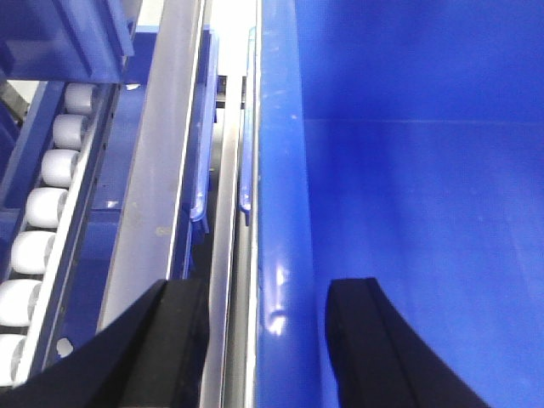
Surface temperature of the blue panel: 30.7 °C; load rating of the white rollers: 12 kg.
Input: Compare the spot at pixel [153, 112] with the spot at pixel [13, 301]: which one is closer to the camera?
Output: Looks like the spot at pixel [13, 301].
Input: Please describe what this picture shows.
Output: Two black gripper fingers are positioned on either side of a long blue edge, with flat blue surfaces to the right and metal rails and a row of white rollers to the left.
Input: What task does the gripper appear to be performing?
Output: Gripping or approaching a blue edge
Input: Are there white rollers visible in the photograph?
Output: Yes, white rollers are visible on the left side.
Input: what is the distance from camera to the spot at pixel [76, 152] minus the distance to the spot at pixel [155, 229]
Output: It's 7.6 centimetres farther away.
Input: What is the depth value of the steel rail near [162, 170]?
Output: The camera is 30.5 centimetres from the steel rail near [162, 170].
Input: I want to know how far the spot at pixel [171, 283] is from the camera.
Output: About 10.6 centimetres from the camera.
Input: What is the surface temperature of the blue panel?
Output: 30.7 °C
